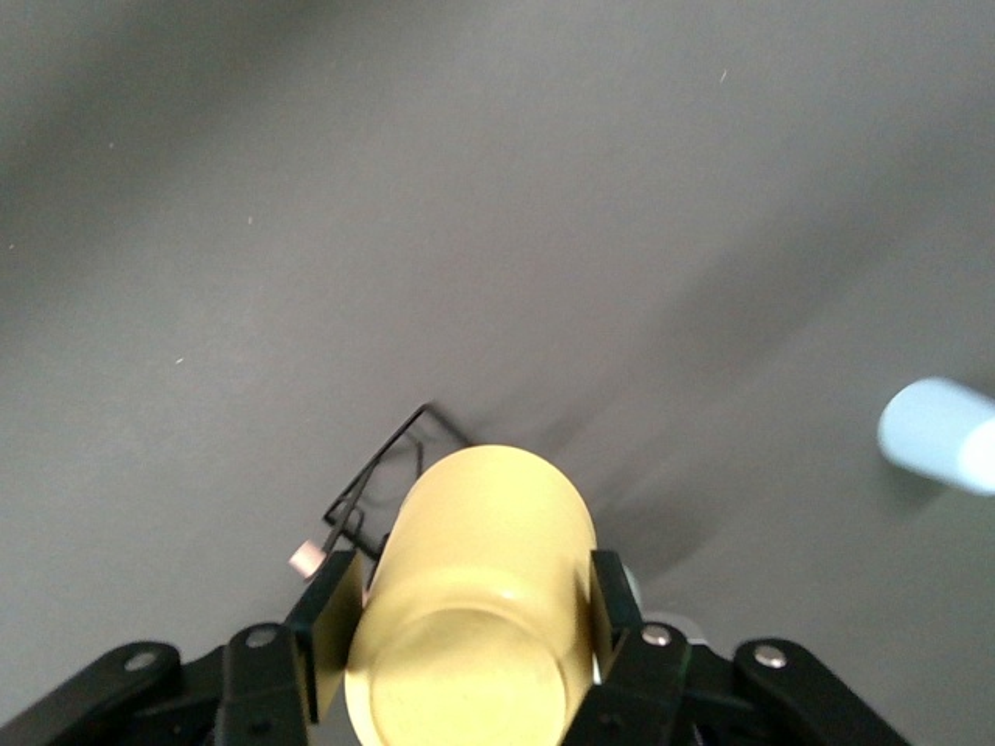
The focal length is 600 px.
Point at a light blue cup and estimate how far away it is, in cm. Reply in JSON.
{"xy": [941, 435], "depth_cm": 44.1}
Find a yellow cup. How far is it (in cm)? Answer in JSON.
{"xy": [474, 575], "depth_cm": 13.6}
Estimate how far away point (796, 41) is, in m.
0.445
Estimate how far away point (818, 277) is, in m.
0.482
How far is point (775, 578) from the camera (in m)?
0.534
